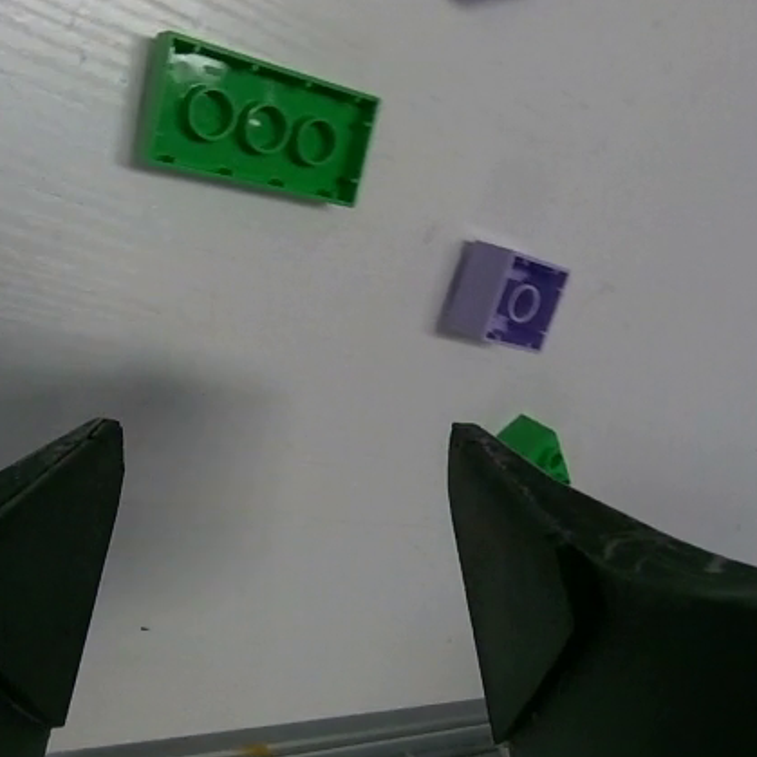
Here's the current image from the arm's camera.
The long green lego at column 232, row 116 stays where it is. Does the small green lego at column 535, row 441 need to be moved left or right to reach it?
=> left
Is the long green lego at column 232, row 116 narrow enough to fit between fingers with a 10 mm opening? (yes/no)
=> no
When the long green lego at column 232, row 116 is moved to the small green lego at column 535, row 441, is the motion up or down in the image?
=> down
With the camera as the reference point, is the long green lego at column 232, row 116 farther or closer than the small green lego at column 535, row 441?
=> closer
